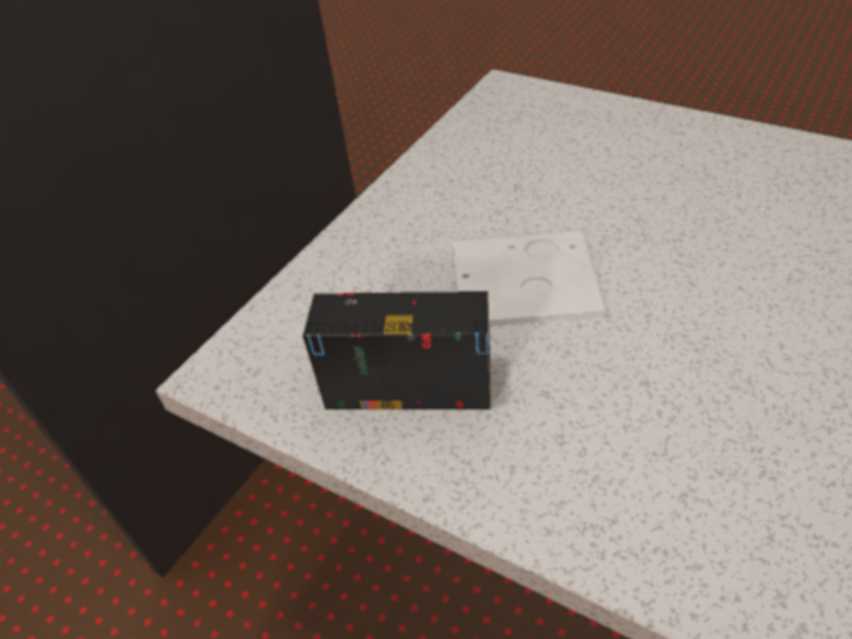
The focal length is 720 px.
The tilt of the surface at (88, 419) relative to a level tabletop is 90 deg.
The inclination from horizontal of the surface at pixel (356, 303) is 0 deg.
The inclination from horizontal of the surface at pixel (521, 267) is 0 deg.
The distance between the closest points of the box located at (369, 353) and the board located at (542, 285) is 0.045 meters.
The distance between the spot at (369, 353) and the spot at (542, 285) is 0.204 meters.
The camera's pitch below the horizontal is 44 deg.
